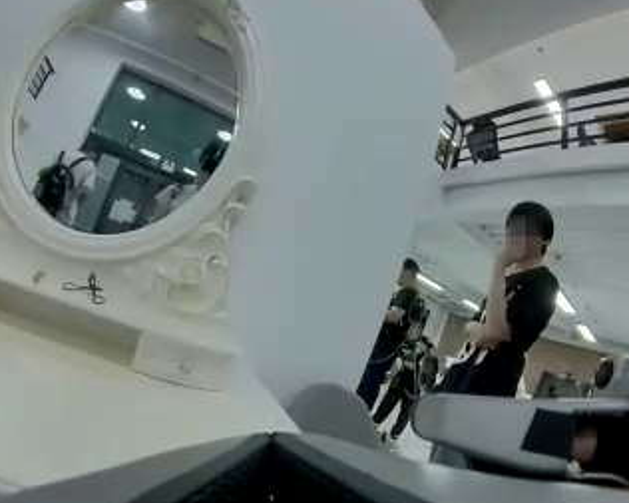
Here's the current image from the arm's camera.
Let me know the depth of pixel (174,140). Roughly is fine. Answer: 58 centimetres
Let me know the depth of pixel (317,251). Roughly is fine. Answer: 76 centimetres
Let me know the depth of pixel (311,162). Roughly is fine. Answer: 75 centimetres
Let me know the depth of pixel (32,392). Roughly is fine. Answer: 23 centimetres
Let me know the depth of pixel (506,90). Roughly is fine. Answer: 326 centimetres
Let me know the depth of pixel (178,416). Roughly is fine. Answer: 35 centimetres
